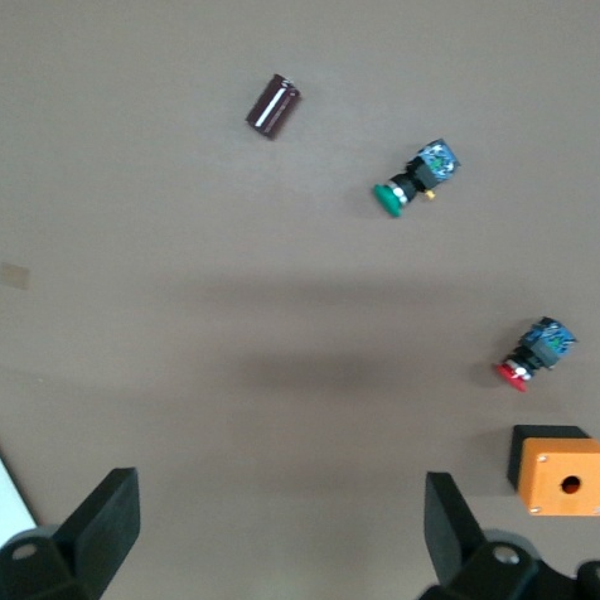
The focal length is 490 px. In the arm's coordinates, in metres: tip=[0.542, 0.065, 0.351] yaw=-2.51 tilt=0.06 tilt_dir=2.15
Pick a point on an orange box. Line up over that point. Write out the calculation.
Orange box: pixel (561, 470)
Going straight down, the gripper lands at: (305, 301)
Gap right in the image: about 0.256 m
Gap up in the image: about -0.166 m
Image right, in the arm's axes = (cos(yaw), sin(yaw)) = (cos(-2.51), sin(-2.51)) = (-0.807, -0.590)
Image up, in the arm's axes = (-sin(yaw), cos(yaw)) = (0.590, -0.807)
Move = gap right * image right + gap up * image up = 0.256 * (-0.807, -0.590) + (-0.166) * (0.590, -0.807) = (-0.305, -0.017) m
New position = tip + move = (0.542, 0.065) + (-0.305, -0.017) = (0.237, 0.048) m
Length of the move = sqrt((-0.305)^2 + (-0.017)^2) = 0.305 m
Lined up before the move (within 0.02 m)? 0.305 >= 0.02, so no
